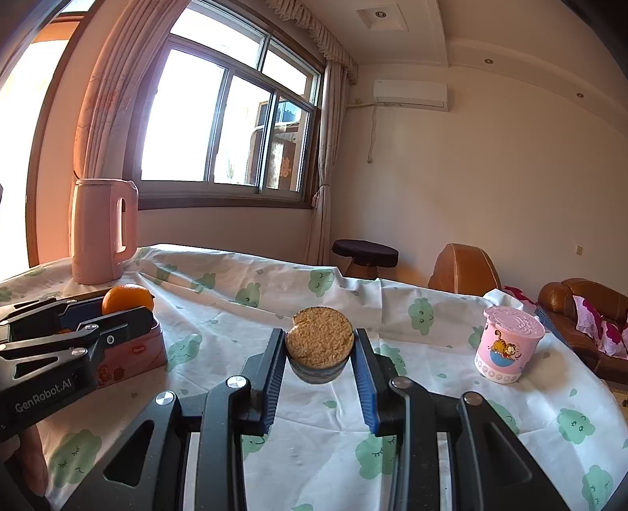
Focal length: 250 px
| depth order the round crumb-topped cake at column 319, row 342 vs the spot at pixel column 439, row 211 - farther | spot at pixel column 439, row 211 |
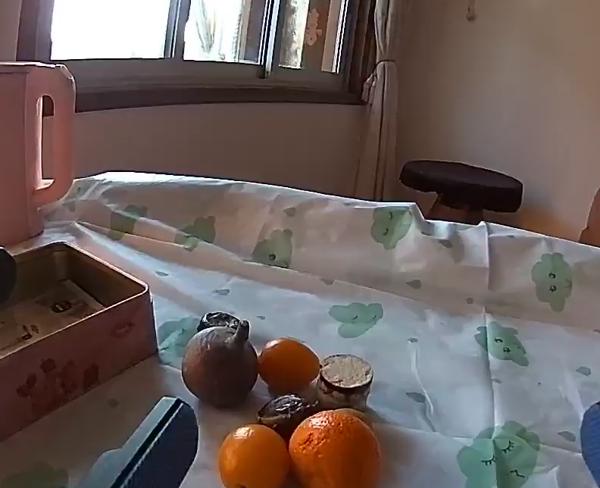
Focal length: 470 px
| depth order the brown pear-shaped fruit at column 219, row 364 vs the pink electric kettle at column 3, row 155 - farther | pink electric kettle |
